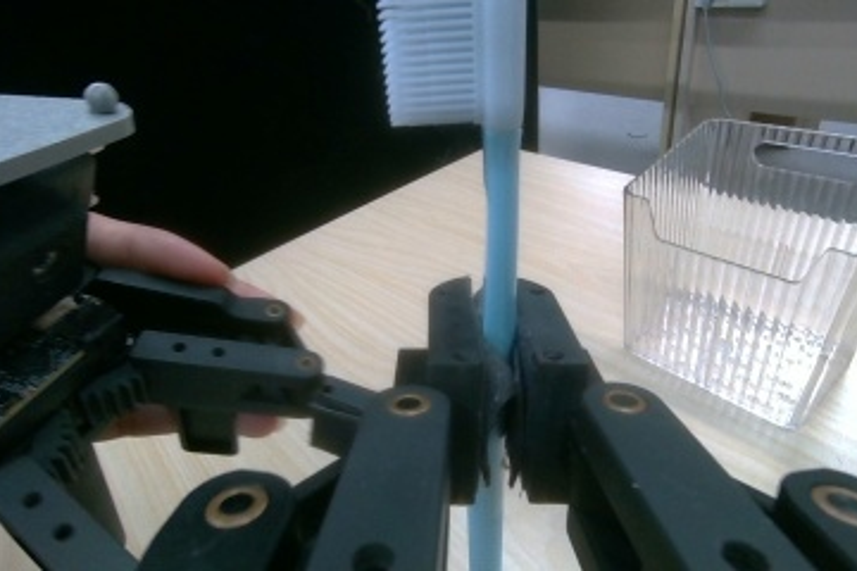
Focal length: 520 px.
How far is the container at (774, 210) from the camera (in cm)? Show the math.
Physical size ≈ 14.3 cm
Opposite edges: (689, 382), (809, 131)
Apparent size = √((809 - 689)² + (382 - 131)²) = 278 px
Distance from the camera = focal length × physical size / apparent size = 520 × 14.3 / 278 = 26.7 cm
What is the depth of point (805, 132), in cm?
26.1
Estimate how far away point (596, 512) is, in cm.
6.8
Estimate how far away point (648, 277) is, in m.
0.270
